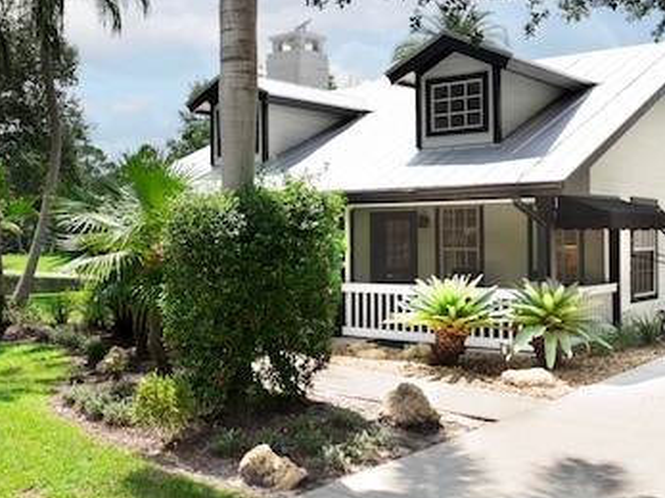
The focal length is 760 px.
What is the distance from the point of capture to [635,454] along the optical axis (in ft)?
22.4

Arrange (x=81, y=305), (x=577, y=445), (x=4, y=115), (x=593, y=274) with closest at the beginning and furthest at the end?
(x=577, y=445)
(x=81, y=305)
(x=593, y=274)
(x=4, y=115)

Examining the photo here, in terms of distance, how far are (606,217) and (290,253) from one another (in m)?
6.25

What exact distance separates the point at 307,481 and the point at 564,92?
10756 millimetres

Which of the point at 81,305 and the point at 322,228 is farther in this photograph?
the point at 81,305

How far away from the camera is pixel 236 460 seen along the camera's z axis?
6.34 m

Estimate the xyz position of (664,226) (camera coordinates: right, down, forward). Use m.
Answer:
(5.34, -0.39, 12.99)

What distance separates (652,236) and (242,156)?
33.1ft

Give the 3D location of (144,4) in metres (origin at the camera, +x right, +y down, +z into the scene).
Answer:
(-3.86, -5.03, 15.05)

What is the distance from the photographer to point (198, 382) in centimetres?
706

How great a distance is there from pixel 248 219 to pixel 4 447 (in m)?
2.86

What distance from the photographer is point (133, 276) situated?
850cm

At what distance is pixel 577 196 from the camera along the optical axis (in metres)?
12.0

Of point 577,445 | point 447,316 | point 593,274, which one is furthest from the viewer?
point 593,274

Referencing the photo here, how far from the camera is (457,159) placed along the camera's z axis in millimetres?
13121

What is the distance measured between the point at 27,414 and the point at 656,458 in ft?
18.9

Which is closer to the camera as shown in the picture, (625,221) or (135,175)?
(135,175)

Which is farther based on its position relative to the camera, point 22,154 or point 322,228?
point 22,154

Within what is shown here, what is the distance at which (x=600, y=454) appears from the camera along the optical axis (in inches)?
268

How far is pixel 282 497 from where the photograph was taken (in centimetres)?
558

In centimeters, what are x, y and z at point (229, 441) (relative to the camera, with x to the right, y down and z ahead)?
(-88, 161, 647)

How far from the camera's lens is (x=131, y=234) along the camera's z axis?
806cm

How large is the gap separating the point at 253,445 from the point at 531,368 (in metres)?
4.87
